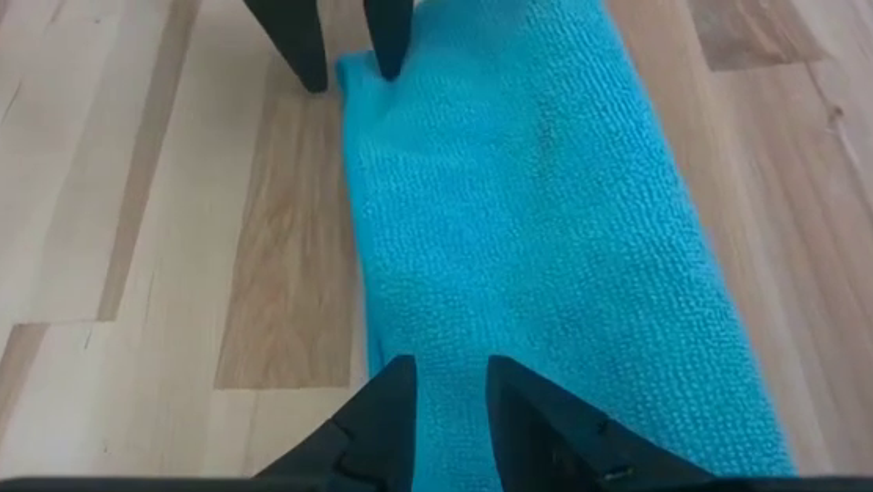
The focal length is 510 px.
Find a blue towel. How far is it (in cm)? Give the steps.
Pixel: (537, 261)
Edges: (367, 315), (693, 209)
Apparent size = √((693 - 367)² + (315 - 209)²) = 343 px
Actual size ≈ 10.1 cm
Depth = focal length · actual size / apparent size = 510 · 10.1 / 343 = 15.0 cm
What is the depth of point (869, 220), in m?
0.157
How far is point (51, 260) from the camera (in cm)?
20.1
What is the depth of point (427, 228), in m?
0.165
